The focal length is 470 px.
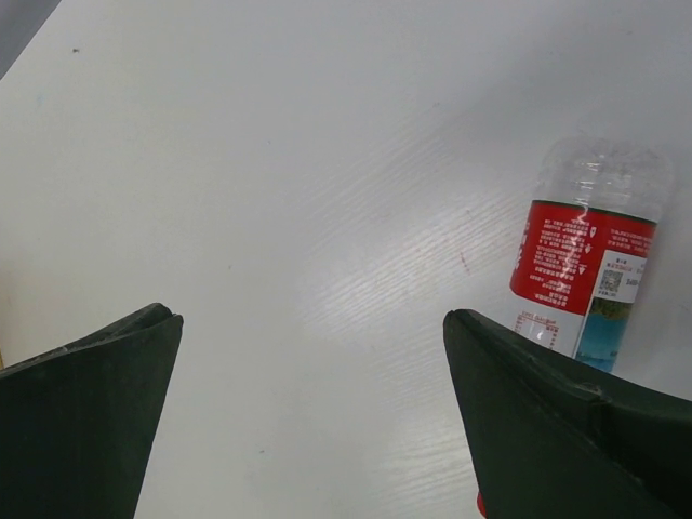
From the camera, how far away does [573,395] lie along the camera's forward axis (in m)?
0.08

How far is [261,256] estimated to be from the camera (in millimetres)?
401

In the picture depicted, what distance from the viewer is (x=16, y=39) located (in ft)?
1.90

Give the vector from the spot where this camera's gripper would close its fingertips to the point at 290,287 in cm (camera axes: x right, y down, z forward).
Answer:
(-3.5, 0.5, 24.0)

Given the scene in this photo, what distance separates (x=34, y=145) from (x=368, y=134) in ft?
1.46

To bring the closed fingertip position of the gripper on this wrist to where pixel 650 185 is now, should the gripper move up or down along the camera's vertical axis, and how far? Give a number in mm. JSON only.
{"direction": "up", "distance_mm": 54}

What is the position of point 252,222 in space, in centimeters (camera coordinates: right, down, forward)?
(-8.2, -3.3, 40.5)

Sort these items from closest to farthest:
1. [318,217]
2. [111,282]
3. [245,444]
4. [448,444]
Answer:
[448,444], [318,217], [245,444], [111,282]

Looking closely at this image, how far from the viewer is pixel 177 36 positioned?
0.44 m

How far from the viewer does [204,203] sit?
428mm

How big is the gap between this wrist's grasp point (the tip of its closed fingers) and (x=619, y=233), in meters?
0.17

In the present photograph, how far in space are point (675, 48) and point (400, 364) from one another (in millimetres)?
259

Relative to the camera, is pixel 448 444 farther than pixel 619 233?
Yes

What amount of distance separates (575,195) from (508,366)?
179 millimetres

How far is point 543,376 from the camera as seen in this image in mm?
90

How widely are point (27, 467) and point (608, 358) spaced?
259 millimetres

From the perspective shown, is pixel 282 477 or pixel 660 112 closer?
pixel 660 112

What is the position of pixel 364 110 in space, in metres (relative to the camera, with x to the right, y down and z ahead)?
(0.014, -0.114, 0.359)

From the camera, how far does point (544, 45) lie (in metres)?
0.30

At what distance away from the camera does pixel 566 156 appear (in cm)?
26.4

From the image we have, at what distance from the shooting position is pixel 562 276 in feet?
0.81

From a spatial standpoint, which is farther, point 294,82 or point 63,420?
point 294,82

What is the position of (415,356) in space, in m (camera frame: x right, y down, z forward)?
(0.050, 0.070, 0.344)

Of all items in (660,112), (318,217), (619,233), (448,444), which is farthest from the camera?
(318,217)

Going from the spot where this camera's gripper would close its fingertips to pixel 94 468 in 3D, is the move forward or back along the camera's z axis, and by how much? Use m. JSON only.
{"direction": "back", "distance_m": 0.057}

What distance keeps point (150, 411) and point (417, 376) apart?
24.8 centimetres

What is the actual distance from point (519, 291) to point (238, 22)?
333 mm
